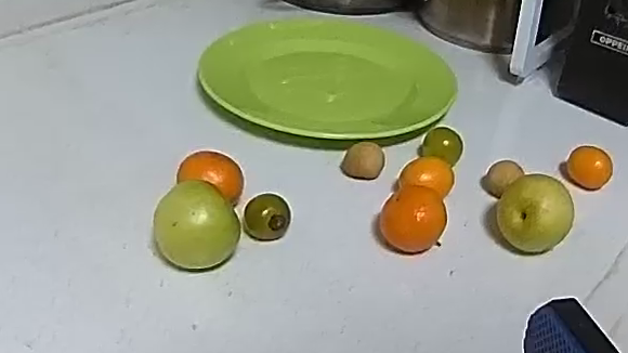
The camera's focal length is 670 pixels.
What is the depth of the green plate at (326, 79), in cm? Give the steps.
Physical size ≈ 22.1 cm
Edges: (198, 71), (456, 87)
Size in the image = √((456 − 198)² + (87 − 71)²) = 258 px
Distance from the camera = focal length × physical size / size in the image = 670 × 22.1 / 258 = 57.4 cm
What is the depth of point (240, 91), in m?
0.547
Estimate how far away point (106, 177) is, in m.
0.457
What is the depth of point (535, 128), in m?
0.533
